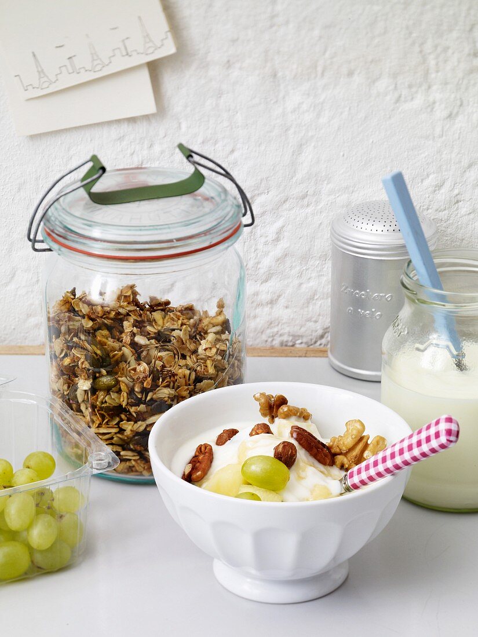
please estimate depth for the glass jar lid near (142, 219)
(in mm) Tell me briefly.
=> Somewhere near 623 millimeters.
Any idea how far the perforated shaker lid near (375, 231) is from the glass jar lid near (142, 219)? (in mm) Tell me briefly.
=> Best guess: 184 millimeters.
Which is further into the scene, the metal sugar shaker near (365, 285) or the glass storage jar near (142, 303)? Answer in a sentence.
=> My answer is the metal sugar shaker.
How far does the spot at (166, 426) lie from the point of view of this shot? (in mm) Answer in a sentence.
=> It's 597 millimeters away.
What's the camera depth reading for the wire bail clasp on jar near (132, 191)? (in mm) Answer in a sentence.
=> The camera is 650 millimeters from the wire bail clasp on jar near (132, 191).
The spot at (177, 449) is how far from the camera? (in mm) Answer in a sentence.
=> It's about 602 millimeters away.
